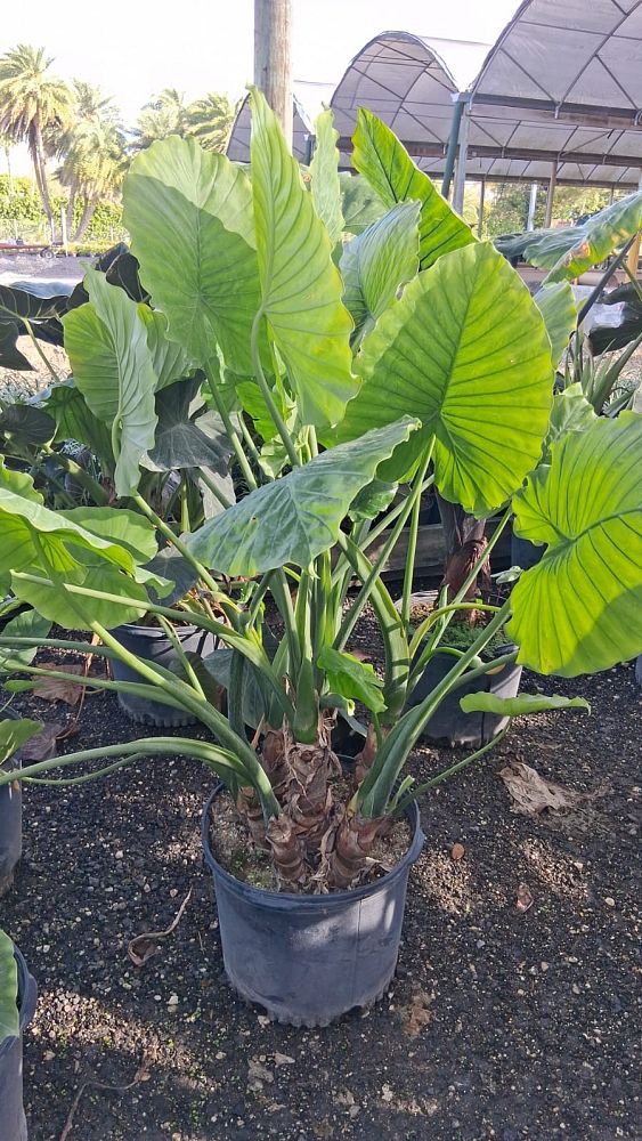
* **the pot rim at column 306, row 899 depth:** 7.2 feet
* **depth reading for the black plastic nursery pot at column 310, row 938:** 7.3 feet
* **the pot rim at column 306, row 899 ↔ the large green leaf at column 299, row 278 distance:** 4.0 feet
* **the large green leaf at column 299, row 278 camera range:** 6.0 feet
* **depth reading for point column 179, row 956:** 8.0 feet
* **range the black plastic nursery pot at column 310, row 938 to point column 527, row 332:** 4.3 feet
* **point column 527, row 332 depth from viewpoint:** 6.0 feet
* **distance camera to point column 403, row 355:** 6.2 feet
